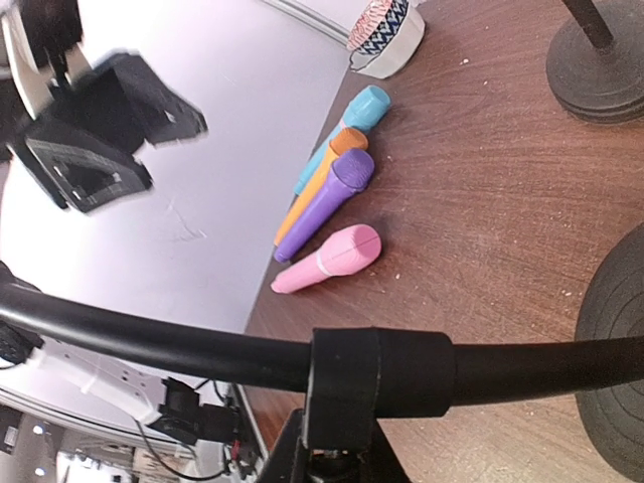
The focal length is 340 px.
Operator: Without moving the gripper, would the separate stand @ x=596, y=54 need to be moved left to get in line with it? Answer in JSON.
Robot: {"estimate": true}
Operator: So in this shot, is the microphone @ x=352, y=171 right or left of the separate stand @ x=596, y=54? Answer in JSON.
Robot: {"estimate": "left"}
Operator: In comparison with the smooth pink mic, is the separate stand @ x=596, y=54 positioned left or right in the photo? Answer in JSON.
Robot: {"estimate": "right"}
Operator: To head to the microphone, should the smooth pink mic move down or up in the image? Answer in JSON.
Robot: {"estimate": "up"}
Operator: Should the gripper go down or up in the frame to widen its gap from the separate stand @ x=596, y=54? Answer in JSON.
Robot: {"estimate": "down"}
